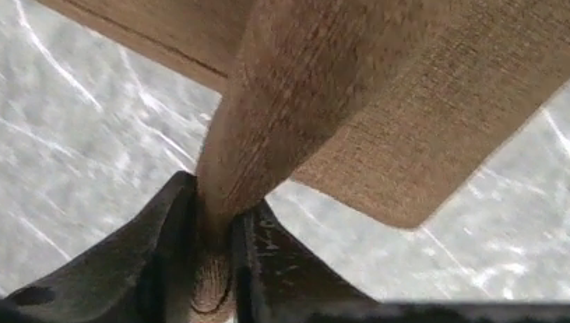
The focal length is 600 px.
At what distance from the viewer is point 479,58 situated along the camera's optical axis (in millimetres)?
187

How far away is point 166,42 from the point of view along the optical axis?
21.5 centimetres

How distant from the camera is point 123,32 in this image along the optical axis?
0.213 metres

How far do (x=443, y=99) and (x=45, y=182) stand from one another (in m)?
0.183

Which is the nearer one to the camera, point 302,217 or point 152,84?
point 152,84

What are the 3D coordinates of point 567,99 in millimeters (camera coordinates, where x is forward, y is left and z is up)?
(211, -96, 21)

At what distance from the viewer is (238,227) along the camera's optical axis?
11.0cm

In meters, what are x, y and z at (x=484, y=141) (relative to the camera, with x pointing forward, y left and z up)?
(0.215, -0.069, 0.007)

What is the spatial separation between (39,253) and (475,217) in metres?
0.217

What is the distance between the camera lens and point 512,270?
10.74 inches

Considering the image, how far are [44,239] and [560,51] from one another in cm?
25.1

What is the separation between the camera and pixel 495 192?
244 millimetres

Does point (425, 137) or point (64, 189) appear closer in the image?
point (425, 137)

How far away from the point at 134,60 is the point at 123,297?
0.164m

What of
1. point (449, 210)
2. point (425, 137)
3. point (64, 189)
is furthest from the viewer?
point (64, 189)

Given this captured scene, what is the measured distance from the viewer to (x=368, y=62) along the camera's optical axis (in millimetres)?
138

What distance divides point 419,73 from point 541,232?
4.13 inches

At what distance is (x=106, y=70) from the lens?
0.745ft

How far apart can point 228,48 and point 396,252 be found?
12.3 centimetres

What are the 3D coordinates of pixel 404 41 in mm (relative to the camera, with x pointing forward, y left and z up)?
(142, -28, 28)

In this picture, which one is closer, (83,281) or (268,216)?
(83,281)

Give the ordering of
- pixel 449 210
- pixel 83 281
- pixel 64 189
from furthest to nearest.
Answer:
pixel 64 189
pixel 449 210
pixel 83 281

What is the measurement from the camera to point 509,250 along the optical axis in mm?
265
